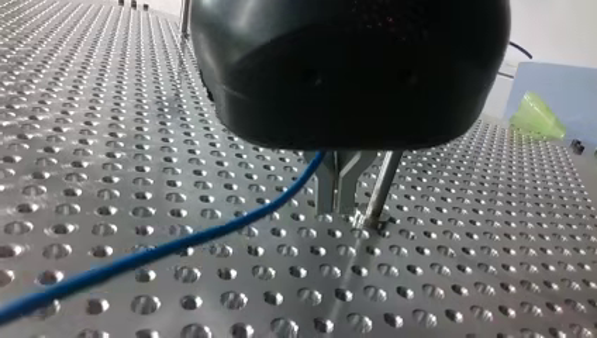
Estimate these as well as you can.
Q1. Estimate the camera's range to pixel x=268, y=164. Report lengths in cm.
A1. 26.1 centimetres

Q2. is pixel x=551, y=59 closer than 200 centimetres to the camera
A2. yes

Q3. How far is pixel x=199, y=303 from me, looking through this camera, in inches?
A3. 5.6 inches

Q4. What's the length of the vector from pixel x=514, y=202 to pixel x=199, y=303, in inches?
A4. 9.6 inches

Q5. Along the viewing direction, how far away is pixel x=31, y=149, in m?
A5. 0.208 metres

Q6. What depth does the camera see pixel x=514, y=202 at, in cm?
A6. 30.2 centimetres

